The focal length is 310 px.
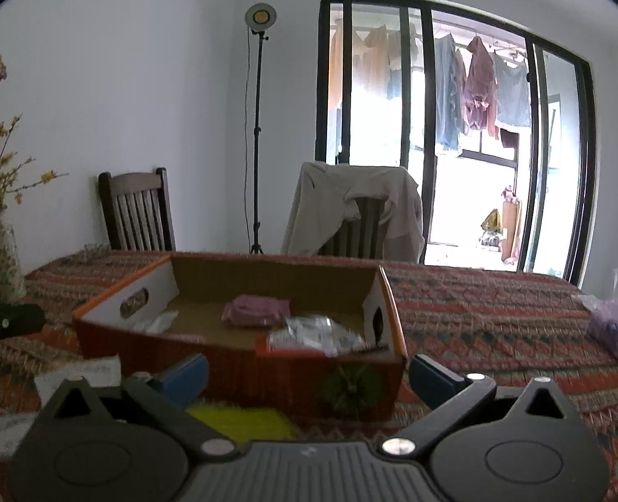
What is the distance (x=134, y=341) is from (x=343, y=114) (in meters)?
1.952

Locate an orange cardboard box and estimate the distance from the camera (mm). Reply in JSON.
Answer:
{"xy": [243, 370], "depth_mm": 225}

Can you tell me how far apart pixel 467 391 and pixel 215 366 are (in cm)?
20.2

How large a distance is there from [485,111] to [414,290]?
3.055 meters

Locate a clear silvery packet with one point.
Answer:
(313, 337)

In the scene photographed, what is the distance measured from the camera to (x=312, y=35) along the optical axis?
1.730 meters

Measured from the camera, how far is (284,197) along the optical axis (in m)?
1.954

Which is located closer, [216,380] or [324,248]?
[216,380]

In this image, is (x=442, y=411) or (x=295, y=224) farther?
(x=295, y=224)

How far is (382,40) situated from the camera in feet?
6.395

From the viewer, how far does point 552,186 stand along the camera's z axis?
6.230ft

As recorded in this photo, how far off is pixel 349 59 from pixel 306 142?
67.4cm

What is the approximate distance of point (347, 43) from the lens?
1.753 m

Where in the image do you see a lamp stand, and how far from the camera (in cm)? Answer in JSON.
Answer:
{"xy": [257, 130], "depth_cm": 166.3}

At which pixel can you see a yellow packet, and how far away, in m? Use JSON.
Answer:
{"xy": [243, 424], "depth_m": 0.192}

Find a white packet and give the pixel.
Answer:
(156,323)

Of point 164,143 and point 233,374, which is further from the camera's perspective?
point 164,143

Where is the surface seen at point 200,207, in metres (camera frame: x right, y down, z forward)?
(-0.597, -0.249, 1.624)

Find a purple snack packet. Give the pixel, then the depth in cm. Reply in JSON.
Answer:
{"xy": [255, 310], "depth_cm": 38.6}

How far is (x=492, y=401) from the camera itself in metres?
0.072

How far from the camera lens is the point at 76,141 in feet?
2.246

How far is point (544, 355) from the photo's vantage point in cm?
30.8

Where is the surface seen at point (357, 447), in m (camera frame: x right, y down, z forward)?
(0.010, 0.039, 0.052)
